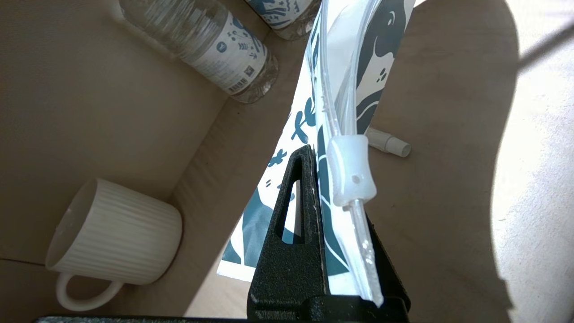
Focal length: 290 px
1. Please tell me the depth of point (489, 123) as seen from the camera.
about 16.7 cm
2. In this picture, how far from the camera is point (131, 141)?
about 33.4 cm
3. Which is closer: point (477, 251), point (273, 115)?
point (477, 251)
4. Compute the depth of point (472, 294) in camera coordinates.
about 14.2 cm
